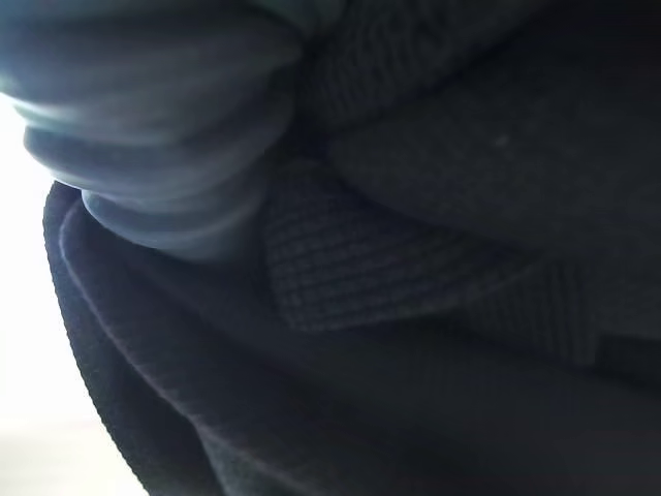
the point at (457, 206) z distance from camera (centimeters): 5
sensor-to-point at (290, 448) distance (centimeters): 7
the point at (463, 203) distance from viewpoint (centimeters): 5
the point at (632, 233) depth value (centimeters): 6
